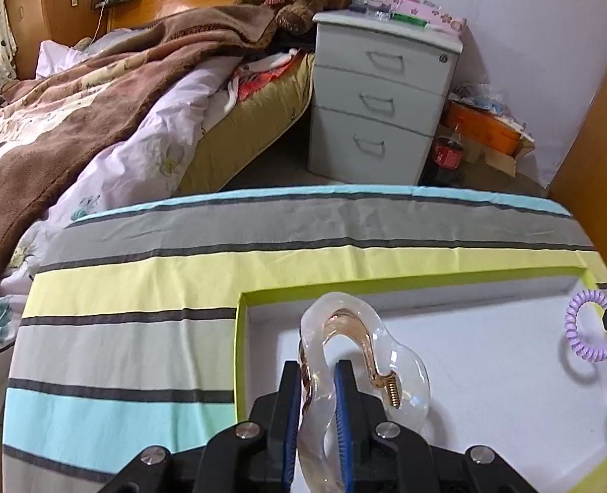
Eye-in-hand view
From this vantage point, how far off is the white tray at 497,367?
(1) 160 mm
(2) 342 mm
(1) 160 mm
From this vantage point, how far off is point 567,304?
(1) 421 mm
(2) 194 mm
(2) 194 mm
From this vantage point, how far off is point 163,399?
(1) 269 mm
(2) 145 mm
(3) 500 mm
(2) 145 mm
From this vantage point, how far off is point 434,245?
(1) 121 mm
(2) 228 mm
(2) 228 mm
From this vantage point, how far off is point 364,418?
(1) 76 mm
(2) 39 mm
(1) 76 mm
